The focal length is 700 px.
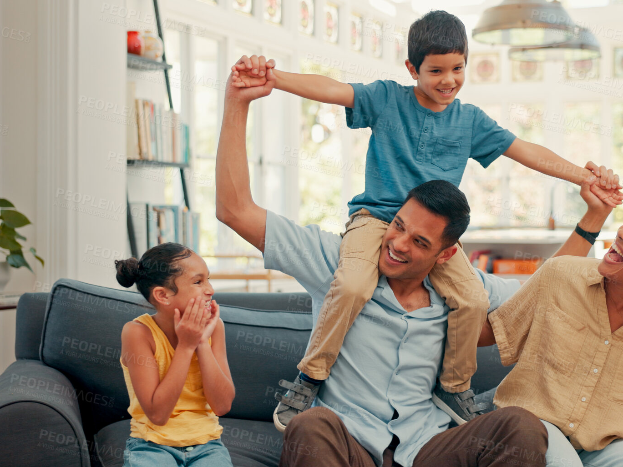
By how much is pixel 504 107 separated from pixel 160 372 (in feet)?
26.5

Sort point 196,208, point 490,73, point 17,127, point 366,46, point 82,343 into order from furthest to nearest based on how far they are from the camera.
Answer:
point 490,73 > point 366,46 > point 196,208 > point 17,127 > point 82,343

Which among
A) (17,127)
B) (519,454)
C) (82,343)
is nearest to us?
(519,454)

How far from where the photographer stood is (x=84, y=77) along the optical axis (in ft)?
10.5

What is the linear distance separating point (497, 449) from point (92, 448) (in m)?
1.13

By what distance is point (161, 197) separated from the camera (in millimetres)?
4202

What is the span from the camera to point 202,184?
539cm

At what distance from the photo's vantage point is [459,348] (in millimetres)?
1738

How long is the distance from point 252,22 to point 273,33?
11.9 inches

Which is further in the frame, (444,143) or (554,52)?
(554,52)

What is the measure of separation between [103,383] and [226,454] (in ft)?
1.94

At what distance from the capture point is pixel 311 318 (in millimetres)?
2359

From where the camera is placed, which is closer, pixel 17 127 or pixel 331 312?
pixel 331 312

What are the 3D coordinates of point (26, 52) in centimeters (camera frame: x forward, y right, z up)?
(325, -128, 82)

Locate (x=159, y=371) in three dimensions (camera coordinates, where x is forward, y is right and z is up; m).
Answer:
(1.68, -0.36, -0.33)

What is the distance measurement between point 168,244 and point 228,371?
1.13 feet

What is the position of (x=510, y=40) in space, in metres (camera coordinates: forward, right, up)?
(3.69, 1.07, 1.04)

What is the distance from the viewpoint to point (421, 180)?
1928 millimetres

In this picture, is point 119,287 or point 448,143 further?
point 119,287

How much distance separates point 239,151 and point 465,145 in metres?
0.69

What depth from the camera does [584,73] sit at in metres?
8.56

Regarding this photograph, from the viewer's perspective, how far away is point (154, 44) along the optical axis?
3.65 meters

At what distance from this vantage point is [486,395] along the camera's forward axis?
2.14 meters
